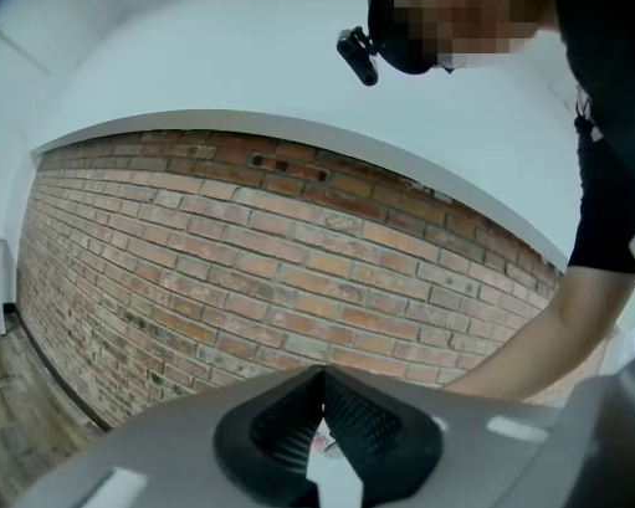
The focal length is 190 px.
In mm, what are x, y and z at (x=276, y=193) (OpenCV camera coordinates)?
(-93, -140, 420)

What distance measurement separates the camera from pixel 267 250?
1.323ft

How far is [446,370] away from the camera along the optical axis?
366 mm

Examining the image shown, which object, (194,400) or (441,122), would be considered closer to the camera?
(194,400)

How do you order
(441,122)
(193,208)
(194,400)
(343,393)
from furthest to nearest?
(193,208) > (441,122) > (343,393) > (194,400)

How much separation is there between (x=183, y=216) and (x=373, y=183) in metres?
0.476

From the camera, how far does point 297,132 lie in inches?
14.57

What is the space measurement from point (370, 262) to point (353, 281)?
55mm

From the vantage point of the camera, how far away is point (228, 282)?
0.402 m

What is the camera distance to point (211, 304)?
1.306 ft

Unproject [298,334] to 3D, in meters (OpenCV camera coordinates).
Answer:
(-0.041, 0.172, 0.377)

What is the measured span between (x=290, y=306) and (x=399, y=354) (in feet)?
0.901

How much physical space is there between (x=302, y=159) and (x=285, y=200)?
111 millimetres

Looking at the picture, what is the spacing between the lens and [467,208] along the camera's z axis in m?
0.408

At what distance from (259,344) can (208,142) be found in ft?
1.822

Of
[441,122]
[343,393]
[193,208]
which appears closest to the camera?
[343,393]

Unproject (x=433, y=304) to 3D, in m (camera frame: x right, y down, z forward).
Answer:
(0.270, 0.114, 0.382)

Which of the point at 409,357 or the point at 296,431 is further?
the point at 409,357

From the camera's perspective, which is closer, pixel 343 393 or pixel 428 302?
pixel 343 393

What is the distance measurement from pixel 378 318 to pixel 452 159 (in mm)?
368

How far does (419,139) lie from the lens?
1.051 ft

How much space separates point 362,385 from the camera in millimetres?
68

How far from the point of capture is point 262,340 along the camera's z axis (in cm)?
38.3
